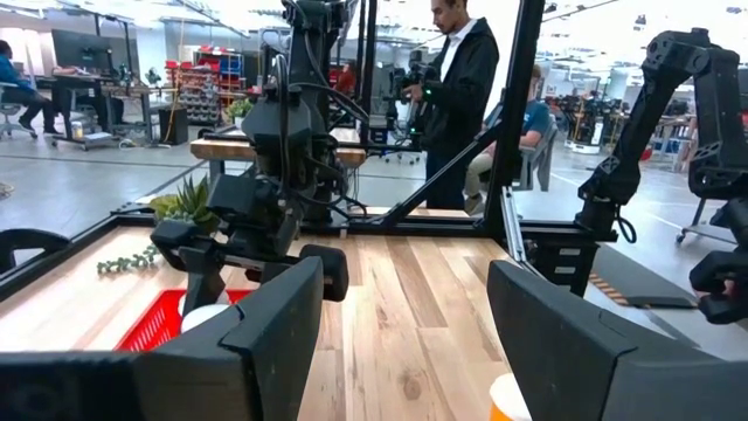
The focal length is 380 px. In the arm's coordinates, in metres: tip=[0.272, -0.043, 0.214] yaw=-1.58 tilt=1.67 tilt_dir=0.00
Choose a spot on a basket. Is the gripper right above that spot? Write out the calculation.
Basket: at (154, 331)
Going straight down, the gripper lands: below the picture
Gap right in the picture ≈ -0.214 m
Gap up in the picture ≈ 0.220 m
Picture right, in the arm's axes = (cos(yaw), sin(yaw)) = (cos(-1.58), sin(-1.58)) = (-0.009, -1.000)
Picture up, in the arm's axes = (-sin(yaw), cos(yaw)) = (1.000, -0.009)
Move = gap right × picture right + gap up × picture up = -0.214 × (-0.009, -1.000) + 0.220 × (1.000, -0.009) = (0.222, 0.212) m
Goal = tip + move = (0.272, -0.043) + (0.222, 0.212) = (0.494, 0.169) m
Length of the move = √(0.222² + 0.212²) = 0.307 m
Lined up (within 0.02 m)? 0.307 ≥ 0.02, so no
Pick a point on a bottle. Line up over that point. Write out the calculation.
Bottle: at (510, 401)
Going straight down, the gripper lands: below the picture
Gap right in the picture ≈ 0.098 m
Gap up in the picture ≈ 0.132 m
Picture right, in the arm's axes = (cos(yaw), sin(yaw)) = (cos(-1.58), sin(-1.58)) = (-0.009, -1.000)
Picture up, in the arm's axes = (-sin(yaw), cos(yaw)) = (1.000, -0.009)
Move = gap right × picture right + gap up × picture up = 0.098 × (-0.009, -1.000) + 0.132 × (1.000, -0.009) = (0.131, -0.099) m
Goal = tip + move = (0.272, -0.043) + (0.131, -0.099) = (0.403, -0.142) m
Length of the move = √(0.131² + (-0.099)²) = 0.164 m
Lined up before the move (within 0.02 m)? 0.164 ≥ 0.02, so no
